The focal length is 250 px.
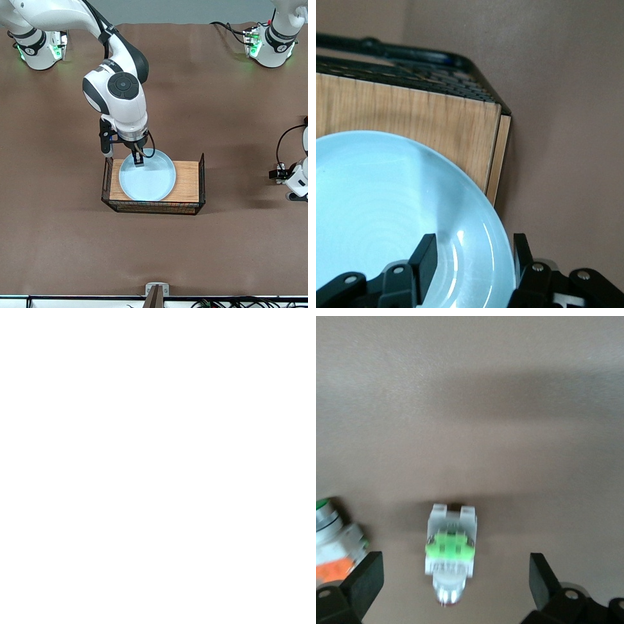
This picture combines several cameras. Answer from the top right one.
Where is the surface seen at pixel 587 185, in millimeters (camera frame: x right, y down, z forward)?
(147, 40, 297)

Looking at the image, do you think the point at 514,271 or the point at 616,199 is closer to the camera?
the point at 514,271

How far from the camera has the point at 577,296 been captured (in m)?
0.10

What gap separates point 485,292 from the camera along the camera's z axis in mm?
163

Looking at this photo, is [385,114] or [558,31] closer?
[385,114]

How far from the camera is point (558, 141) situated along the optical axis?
0.976 feet

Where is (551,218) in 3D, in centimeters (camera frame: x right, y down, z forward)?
(10.5, 8.3, 31.2)

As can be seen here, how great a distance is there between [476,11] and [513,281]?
29.0cm

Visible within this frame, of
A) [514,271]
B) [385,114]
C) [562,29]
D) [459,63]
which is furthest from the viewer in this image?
[562,29]

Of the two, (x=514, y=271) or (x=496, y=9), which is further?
(x=496, y=9)

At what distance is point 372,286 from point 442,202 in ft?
0.20

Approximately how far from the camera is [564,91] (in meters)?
0.29

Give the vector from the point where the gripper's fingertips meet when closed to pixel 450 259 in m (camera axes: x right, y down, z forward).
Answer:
(-0.016, 0.010, 0.003)

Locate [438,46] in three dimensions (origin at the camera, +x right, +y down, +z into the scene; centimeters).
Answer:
(-3.9, -13.4, 31.2)

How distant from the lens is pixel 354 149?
0.16 m

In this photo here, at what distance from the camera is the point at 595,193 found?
0.30 meters

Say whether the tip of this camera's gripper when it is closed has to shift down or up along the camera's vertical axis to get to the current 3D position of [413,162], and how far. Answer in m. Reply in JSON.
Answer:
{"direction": "up", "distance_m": 0.055}

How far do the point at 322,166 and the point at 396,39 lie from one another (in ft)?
0.71

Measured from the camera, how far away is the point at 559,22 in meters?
0.28

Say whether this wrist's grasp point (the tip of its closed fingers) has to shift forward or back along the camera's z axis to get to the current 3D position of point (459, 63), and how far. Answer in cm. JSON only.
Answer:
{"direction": "back", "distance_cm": 8.7}

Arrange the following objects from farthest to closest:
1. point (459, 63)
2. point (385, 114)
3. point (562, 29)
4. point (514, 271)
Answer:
point (562, 29) > point (385, 114) > point (514, 271) > point (459, 63)

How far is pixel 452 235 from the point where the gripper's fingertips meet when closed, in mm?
16

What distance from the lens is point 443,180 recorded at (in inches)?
6.23

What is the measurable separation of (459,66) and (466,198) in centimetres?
9.7

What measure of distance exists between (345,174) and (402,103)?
0.197 feet

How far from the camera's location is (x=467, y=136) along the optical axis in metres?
0.17

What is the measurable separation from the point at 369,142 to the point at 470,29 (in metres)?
0.21
